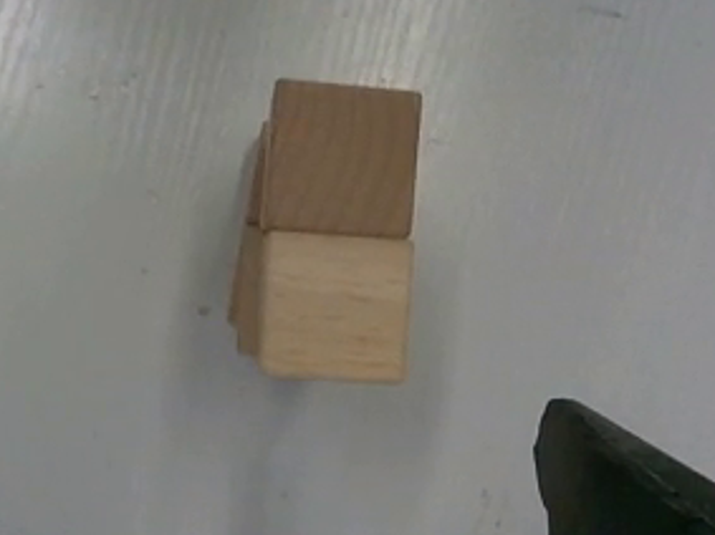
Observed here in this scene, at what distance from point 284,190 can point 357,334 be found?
0.106ft

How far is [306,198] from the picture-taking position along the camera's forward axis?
19.9cm

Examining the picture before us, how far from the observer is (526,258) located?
0.33m

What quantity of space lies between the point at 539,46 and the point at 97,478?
199mm

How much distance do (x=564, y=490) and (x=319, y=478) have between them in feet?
0.63

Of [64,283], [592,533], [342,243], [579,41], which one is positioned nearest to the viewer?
[592,533]

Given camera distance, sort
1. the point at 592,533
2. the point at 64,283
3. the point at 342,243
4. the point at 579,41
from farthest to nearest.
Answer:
the point at 579,41 > the point at 64,283 > the point at 342,243 > the point at 592,533

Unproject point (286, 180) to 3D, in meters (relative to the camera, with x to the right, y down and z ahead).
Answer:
(-0.014, -0.017, 0.198)

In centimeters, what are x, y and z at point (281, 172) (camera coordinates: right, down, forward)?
(-1.5, -1.9, 19.8)

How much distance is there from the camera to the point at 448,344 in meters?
0.33

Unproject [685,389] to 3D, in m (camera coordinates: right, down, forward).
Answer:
(0.108, 0.041, 0.336)

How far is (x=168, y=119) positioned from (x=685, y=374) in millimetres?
189

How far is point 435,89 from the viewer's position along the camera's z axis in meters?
0.32

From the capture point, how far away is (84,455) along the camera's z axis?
12.22 inches

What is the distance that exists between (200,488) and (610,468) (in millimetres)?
219

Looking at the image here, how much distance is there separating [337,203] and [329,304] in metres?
0.02

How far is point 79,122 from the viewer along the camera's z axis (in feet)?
1.01

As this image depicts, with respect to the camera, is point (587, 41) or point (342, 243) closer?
point (342, 243)

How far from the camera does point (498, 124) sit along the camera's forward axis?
1.071 ft

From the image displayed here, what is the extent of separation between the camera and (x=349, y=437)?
1.054ft

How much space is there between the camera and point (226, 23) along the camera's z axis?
1.033 feet

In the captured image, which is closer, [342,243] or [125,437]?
[342,243]

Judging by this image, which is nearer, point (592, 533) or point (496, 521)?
point (592, 533)
